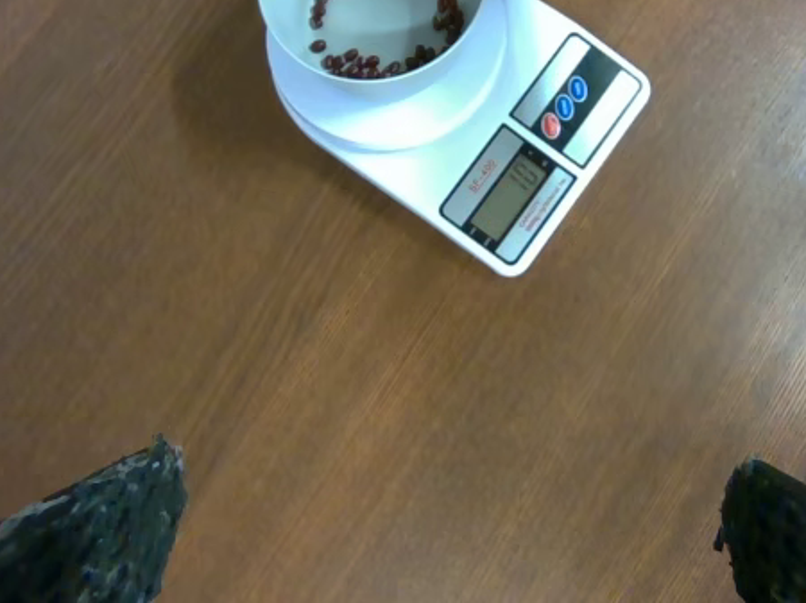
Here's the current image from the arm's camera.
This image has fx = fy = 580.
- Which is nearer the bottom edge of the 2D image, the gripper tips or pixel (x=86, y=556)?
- pixel (x=86, y=556)
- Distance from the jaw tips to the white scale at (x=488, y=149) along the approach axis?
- approx. 27.6 cm
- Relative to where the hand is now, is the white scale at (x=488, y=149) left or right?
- right
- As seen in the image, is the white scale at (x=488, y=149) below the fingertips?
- no
